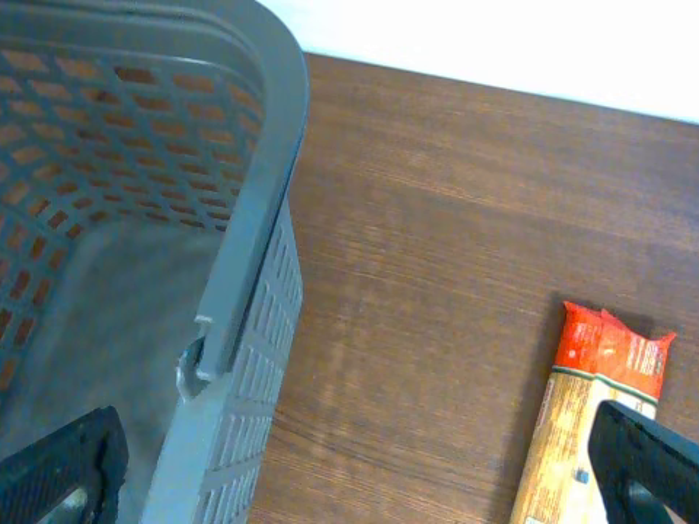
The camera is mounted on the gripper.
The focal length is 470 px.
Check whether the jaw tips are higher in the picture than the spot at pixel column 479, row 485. yep
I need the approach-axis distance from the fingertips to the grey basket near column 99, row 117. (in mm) 256 mm
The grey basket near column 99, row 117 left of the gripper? yep
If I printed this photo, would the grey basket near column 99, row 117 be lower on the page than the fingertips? nope
